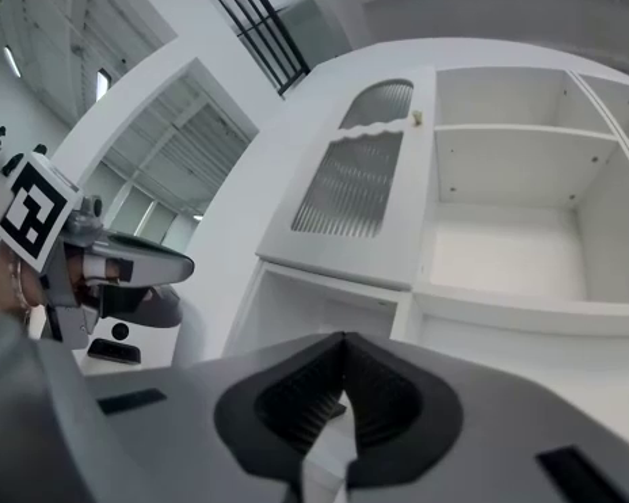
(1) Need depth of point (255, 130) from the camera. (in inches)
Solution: 62.7 in
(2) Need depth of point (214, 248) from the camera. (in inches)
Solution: 40.9 in
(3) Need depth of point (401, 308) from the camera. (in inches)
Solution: 9.2 in
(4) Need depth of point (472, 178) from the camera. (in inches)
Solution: 14.2 in
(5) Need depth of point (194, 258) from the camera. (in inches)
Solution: 44.7 in
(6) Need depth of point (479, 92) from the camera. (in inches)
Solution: 14.5 in
